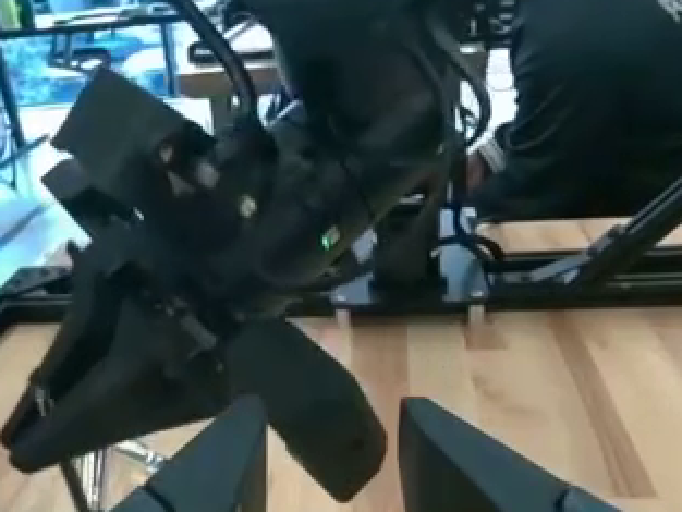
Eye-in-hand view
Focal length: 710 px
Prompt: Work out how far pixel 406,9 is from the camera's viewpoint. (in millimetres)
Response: 215 millimetres

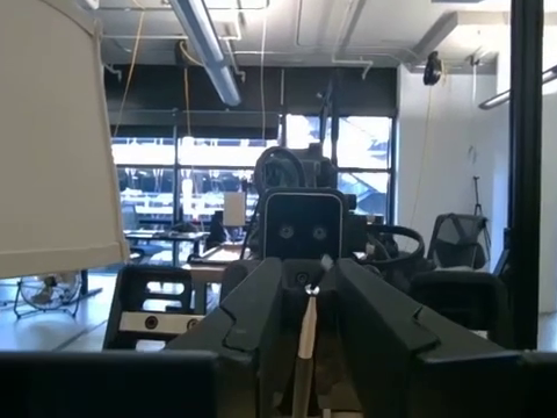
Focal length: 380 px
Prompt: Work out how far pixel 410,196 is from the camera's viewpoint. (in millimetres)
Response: 4461 millimetres

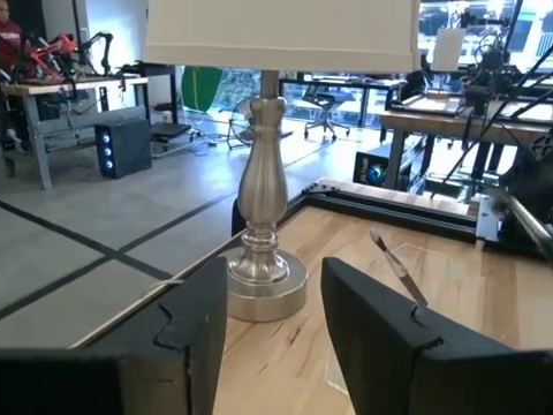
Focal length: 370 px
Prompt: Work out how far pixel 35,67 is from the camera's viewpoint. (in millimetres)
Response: 2927 millimetres

